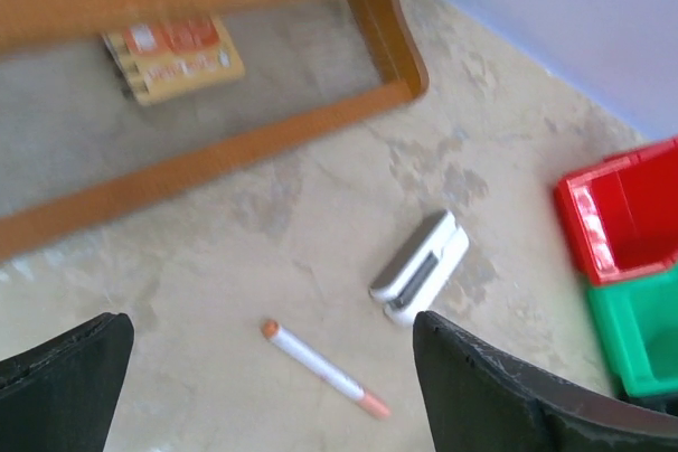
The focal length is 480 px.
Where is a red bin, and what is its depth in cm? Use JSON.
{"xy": [631, 204], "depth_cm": 60.0}
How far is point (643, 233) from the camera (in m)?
0.597
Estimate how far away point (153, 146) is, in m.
0.316
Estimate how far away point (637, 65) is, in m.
0.555
